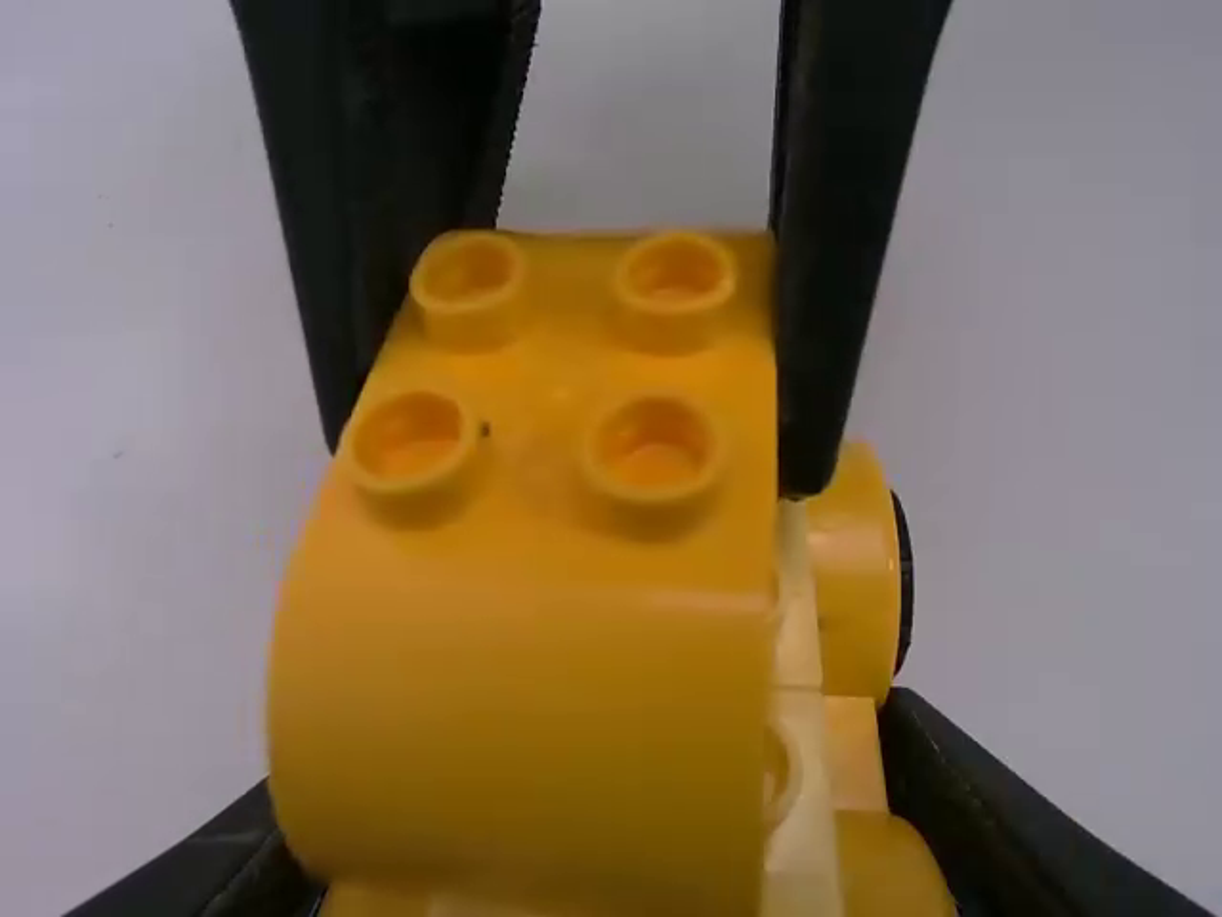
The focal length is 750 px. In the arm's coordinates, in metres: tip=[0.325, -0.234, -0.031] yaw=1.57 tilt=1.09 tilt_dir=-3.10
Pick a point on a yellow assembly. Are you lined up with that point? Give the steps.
Yellow assembly: pixel (514, 707)
Spot straight below the gripper: (631, 736)
Offset right in the image ≈ -0.003 m
Offset up in the image ≈ -0.013 m, ignoring height (the point only appears above the landing spot because of the viewpoint)
Image right, in the arm's axes = (cos(yaw), sin(yaw)) = (cos(1.57), sin(1.57)) = (0.001, 1.000)
Image up, in the arm's axes = (-sin(yaw), cos(yaw)) = (-1.000, 0.001)
Move = offset right × image right + offset up × image up = -0.003 × (0.001, 1.000) + (-0.013) × (-1.000, 0.001) = (0.013, -0.003) m
Goal = tip + move = (0.325, -0.234) + (0.013, -0.003) = (0.338, -0.237) m
Length of the move = √(0.013² + (-0.003)²) = 0.013 m
Lined up (within 0.02 m)? 0.013 < 0.02, so yes
